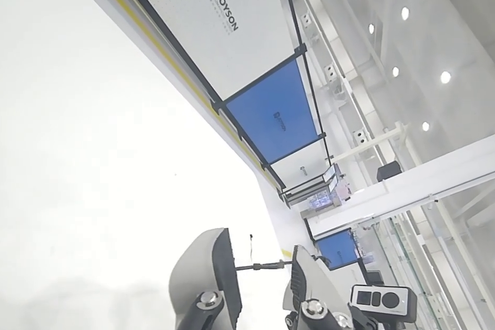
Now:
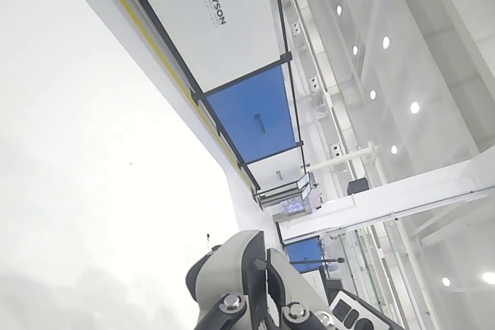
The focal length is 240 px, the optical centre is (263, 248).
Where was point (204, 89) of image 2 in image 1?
[223, 97]
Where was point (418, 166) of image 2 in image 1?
[455, 141]
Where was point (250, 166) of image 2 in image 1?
[274, 166]
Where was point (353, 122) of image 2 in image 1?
[376, 105]
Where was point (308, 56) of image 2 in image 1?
[322, 44]
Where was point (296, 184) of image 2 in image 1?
[321, 177]
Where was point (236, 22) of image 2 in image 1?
[248, 26]
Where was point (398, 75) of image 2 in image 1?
[421, 48]
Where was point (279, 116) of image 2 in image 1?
[299, 111]
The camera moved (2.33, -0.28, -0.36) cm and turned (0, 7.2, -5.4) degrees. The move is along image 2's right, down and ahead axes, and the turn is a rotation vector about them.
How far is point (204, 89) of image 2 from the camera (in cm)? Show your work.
Same point in image 1: (223, 97)
Lens distortion: small
Without the rotation = (223, 97) rotated by (0, -7.2, 5.4) degrees = (206, 89)
Parallax in x = 206 - 204 = 2 px, too small to triangulate
Estimated depth ≈ 225.9 cm
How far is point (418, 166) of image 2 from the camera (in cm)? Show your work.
Same point in image 1: (455, 141)
Lens distortion: small
Without the rotation = (455, 141) rotated by (0, -7.2, 5.4) degrees = (418, 166)
Parallax in x = 418 - 418 = 0 px, too small to triangulate
Estimated depth ≈ 378.5 cm
